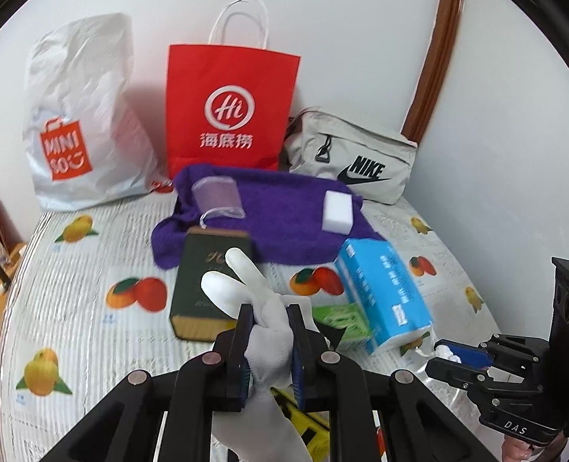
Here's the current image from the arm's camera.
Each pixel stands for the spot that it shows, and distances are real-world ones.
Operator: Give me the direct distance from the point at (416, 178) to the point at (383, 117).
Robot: It comes to 24.1 cm.
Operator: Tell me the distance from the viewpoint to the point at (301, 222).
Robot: The point at (301, 222) sits about 43.1 cm away.
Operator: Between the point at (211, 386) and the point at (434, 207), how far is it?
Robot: I get 82.8 cm.
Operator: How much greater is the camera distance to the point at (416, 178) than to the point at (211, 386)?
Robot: Just about 68.4 cm.
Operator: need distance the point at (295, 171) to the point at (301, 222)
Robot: Looks like 16.9 cm.
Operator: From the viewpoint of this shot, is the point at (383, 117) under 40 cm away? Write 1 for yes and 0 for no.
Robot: 0
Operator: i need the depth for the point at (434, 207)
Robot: Estimated at 69.2 cm.
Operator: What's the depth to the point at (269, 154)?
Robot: The depth is 46.9 cm.
